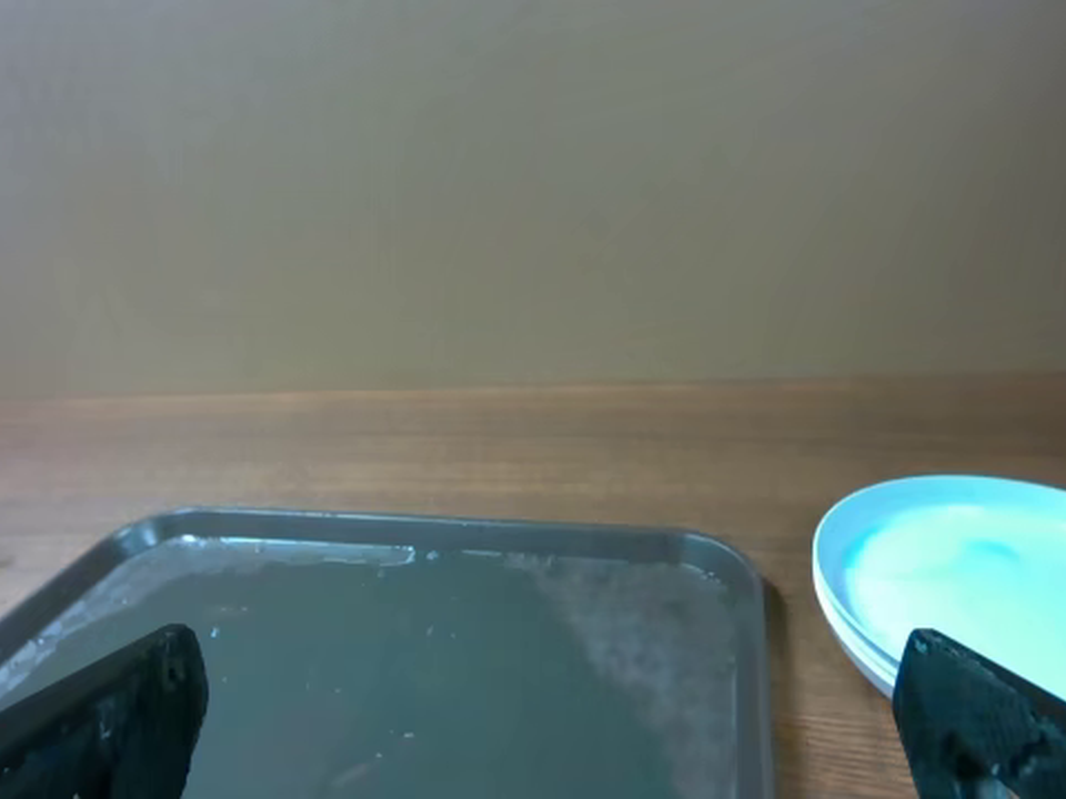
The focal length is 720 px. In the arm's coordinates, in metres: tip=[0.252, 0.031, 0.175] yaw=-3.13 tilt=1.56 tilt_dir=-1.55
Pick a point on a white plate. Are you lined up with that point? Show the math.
White plate: at (1013, 564)
Where the gripper would land, going straight down: below the image
Gap right in the image ≈ 0.219 m
Gap up in the image ≈ 0.228 m
Image right, in the arm's axes = (cos(yaw), sin(yaw)) = (cos(-3.13), sin(-3.13)) = (-1.000, -0.012)
Image up, in the arm's axes = (-sin(yaw), cos(yaw)) = (0.012, -1.000)
Move = gap right * image right + gap up * image up = 0.219 * (-1.000, -0.012) + 0.228 * (0.012, -1.000) = (-0.216, -0.231) m
Goal = tip + move = (0.252, 0.031) + (-0.216, -0.231) = (0.036, -0.200) m
Length of the move = sqrt((-0.216)^2 + (-0.231)^2) = 0.316 m
Lined up (within 0.02 m)? 0.316 >= 0.02, so no
